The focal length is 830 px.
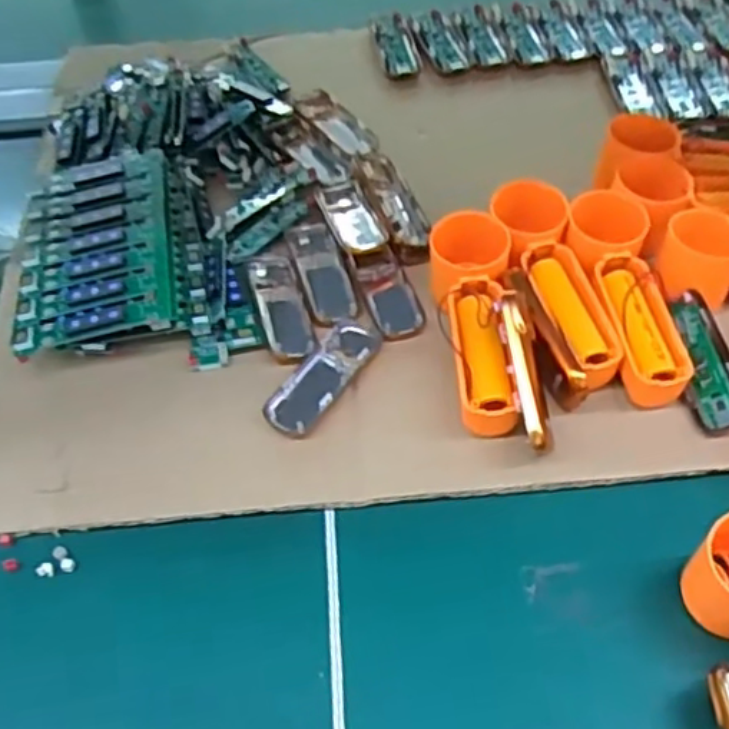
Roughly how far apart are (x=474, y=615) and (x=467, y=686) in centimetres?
3.2

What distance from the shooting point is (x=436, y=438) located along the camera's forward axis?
424 mm

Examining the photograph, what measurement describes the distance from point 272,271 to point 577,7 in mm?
360

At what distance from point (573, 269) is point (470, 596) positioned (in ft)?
0.63

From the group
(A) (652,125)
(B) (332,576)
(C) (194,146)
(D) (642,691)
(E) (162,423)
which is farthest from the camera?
(C) (194,146)

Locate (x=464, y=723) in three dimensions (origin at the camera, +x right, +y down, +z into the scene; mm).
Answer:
(42, 151, 340)

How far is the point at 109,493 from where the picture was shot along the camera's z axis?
1.360 feet

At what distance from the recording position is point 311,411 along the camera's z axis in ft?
1.43

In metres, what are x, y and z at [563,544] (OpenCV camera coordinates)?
(0.094, 0.085, 0.385)

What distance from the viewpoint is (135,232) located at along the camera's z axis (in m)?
0.49

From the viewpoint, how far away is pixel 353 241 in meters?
0.49

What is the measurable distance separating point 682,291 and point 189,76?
0.37 meters

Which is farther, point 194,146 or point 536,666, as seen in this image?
point 194,146

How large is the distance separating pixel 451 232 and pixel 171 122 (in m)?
0.24

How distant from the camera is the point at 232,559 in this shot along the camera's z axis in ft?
1.27

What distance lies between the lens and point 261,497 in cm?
40.6

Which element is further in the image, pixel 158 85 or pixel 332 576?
pixel 158 85

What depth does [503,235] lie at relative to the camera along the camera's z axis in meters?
0.46

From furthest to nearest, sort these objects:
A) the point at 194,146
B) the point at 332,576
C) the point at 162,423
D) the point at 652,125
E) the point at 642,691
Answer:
1. the point at 194,146
2. the point at 652,125
3. the point at 162,423
4. the point at 332,576
5. the point at 642,691

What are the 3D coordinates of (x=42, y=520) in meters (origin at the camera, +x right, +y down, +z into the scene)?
(-0.157, 0.076, 0.402)

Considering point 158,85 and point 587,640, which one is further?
point 158,85

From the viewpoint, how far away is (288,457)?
420 millimetres

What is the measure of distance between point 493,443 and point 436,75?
0.33m
